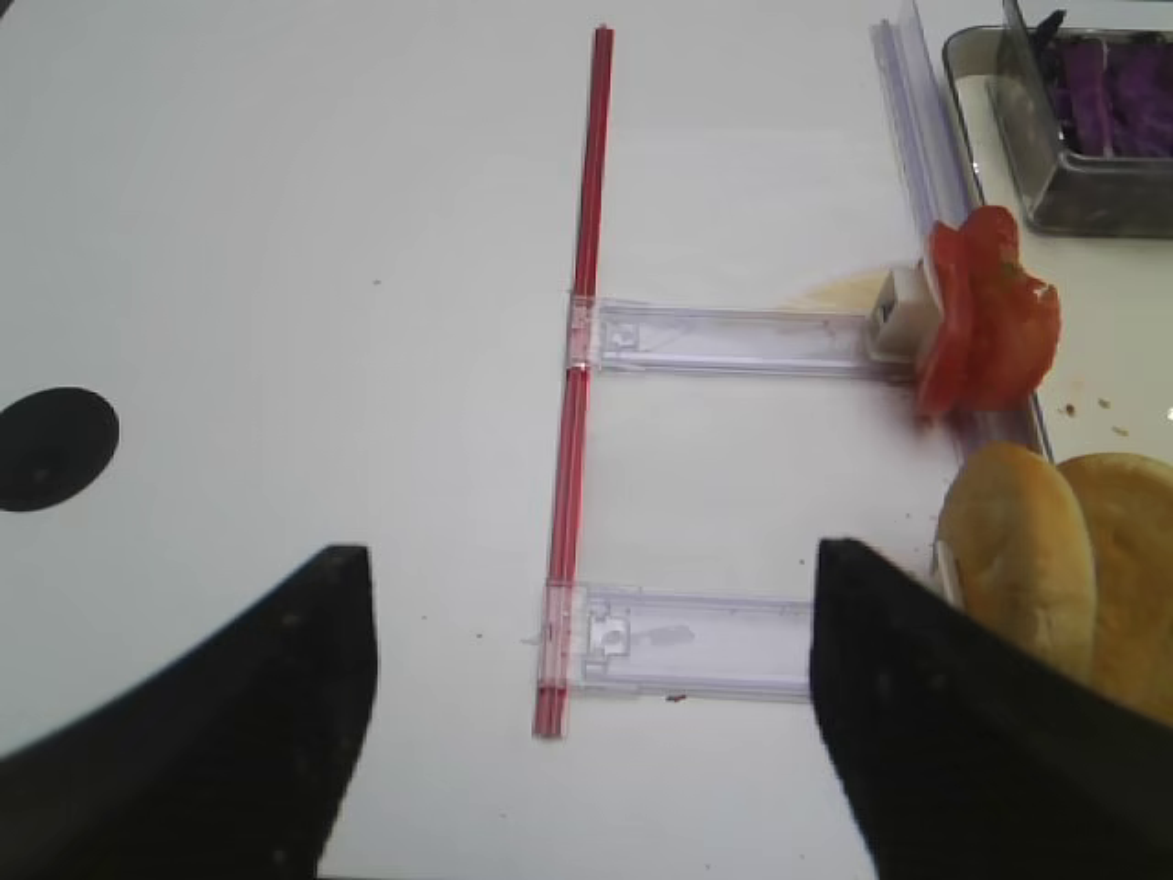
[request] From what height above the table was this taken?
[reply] 329 mm
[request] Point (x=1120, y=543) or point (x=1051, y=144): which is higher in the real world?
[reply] Point (x=1120, y=543)
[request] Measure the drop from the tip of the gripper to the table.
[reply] 212 mm
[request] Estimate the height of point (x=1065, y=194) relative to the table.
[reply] 26 mm
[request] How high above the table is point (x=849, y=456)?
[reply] 0 mm
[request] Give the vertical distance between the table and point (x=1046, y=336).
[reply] 59 mm
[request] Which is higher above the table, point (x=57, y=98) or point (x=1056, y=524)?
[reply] Point (x=1056, y=524)
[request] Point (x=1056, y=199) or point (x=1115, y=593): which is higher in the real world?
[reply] Point (x=1115, y=593)
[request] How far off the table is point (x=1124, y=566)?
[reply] 63 mm
